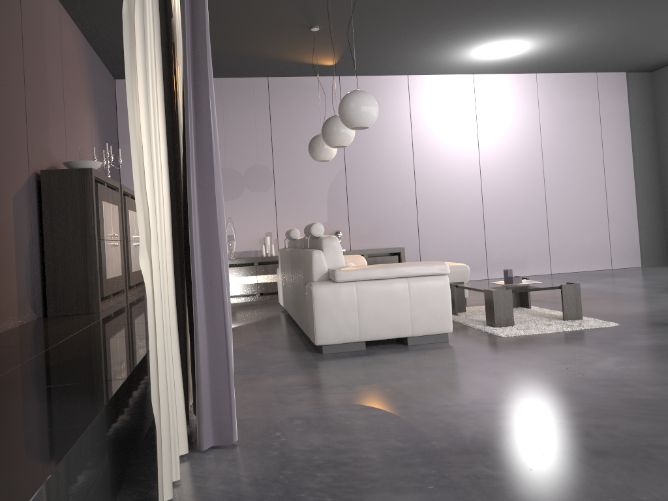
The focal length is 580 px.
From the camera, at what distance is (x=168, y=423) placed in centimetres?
170

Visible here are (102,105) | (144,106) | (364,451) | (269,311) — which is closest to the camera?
(144,106)

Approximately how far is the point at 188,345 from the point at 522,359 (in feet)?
5.94

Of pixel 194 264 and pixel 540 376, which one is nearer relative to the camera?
pixel 194 264

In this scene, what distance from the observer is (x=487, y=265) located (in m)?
8.37

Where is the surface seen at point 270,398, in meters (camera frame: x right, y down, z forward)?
(-0.30, 0.83, 2.72)

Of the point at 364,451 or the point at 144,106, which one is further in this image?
the point at 364,451

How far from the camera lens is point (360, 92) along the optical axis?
432 centimetres

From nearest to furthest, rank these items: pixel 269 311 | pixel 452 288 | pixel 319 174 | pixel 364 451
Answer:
1. pixel 364 451
2. pixel 452 288
3. pixel 269 311
4. pixel 319 174

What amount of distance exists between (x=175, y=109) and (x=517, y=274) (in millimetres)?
6909

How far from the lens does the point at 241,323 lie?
5.36 meters

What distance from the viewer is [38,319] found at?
4073 mm

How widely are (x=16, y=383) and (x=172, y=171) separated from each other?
93 centimetres

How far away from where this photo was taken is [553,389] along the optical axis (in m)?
2.57

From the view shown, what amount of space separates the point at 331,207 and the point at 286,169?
808 mm

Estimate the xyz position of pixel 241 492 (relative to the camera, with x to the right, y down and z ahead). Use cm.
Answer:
(-28, 80, 172)

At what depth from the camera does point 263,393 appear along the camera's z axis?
9.27ft

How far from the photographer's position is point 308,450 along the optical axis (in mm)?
2024

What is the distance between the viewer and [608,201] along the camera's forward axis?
8.76m

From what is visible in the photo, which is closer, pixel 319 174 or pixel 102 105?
pixel 102 105

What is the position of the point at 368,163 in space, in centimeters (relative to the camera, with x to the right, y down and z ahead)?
(48, -82, 812)

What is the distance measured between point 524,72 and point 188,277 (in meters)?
7.36

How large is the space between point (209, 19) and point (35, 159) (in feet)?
7.80
